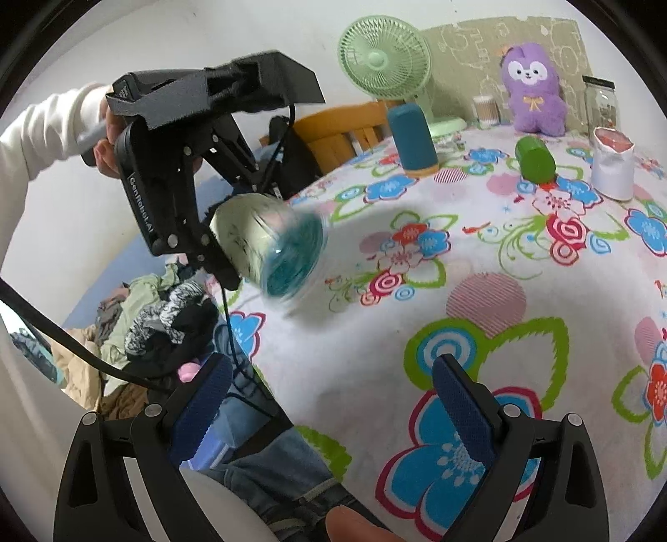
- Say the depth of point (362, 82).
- 17.7 inches
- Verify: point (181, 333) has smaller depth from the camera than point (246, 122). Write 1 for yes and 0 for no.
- 1
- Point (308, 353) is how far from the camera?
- 7.5 inches
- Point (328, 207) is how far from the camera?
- 15.2 inches
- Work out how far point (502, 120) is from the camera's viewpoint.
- 17.2 inches
